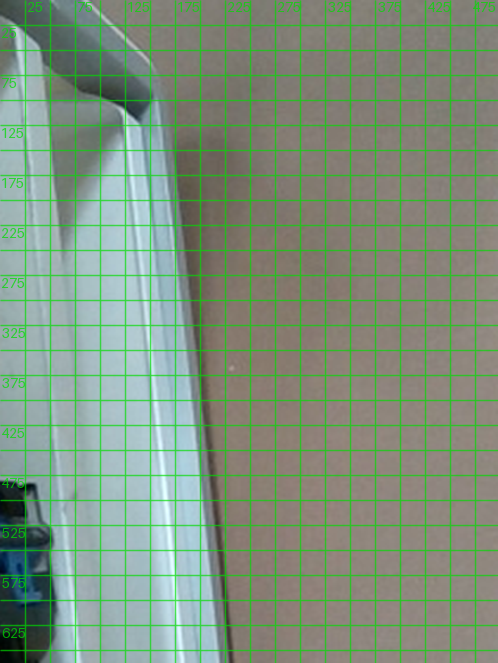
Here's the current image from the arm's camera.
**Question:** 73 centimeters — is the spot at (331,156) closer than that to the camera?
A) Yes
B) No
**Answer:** A)

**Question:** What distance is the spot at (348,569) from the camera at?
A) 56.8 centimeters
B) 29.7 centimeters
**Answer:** B)

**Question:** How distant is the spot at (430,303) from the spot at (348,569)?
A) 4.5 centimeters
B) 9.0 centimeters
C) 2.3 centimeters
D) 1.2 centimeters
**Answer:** B)

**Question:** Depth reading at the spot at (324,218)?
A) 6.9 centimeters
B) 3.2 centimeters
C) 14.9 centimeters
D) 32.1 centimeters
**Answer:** D)

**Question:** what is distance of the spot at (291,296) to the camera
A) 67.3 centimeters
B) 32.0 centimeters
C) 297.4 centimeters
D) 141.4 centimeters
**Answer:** B)

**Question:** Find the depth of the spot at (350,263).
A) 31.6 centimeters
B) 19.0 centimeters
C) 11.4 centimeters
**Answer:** A)

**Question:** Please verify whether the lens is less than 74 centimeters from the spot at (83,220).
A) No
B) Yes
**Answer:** B)

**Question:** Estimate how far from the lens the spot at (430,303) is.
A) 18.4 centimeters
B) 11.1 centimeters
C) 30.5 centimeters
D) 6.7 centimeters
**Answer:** C)

